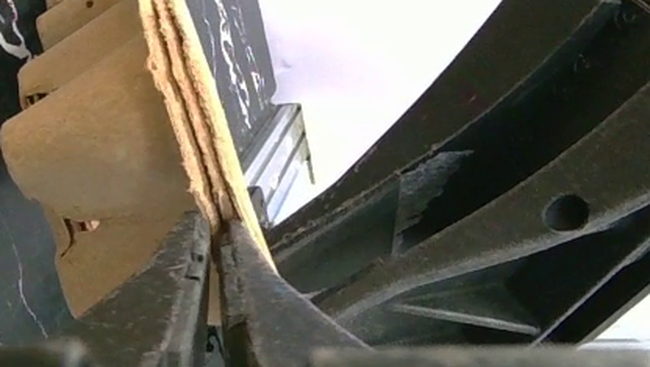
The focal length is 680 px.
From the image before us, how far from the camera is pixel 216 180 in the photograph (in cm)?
14.9

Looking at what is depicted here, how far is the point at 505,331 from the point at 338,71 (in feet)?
1.725

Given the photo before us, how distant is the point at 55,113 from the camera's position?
15.9 cm

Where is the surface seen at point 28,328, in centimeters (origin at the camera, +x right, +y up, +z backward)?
(-11.7, -5.7, -25.4)

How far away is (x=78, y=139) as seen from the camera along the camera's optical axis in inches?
6.19

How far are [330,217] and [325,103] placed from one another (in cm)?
55.8

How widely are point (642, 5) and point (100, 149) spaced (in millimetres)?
136

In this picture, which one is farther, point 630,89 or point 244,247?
point 630,89

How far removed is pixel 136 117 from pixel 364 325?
7.4 cm

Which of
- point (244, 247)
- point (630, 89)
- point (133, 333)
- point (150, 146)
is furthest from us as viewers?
point (630, 89)

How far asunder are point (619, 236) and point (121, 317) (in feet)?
0.434

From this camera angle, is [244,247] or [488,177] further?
[488,177]

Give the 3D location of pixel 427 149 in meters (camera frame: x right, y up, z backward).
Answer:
(0.025, 0.009, -0.176)

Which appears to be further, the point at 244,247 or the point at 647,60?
the point at 647,60

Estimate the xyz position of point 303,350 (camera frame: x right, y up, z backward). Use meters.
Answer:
(-0.003, -0.019, -0.081)

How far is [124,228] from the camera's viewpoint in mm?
169

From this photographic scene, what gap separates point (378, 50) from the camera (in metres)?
0.681

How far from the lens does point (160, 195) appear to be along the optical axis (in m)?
0.160

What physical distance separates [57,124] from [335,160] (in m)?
0.609

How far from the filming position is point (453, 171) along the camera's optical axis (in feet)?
0.605

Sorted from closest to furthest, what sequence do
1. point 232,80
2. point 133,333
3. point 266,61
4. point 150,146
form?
point 133,333
point 150,146
point 232,80
point 266,61

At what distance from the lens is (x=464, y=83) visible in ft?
0.592

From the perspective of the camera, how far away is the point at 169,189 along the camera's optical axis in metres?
0.158
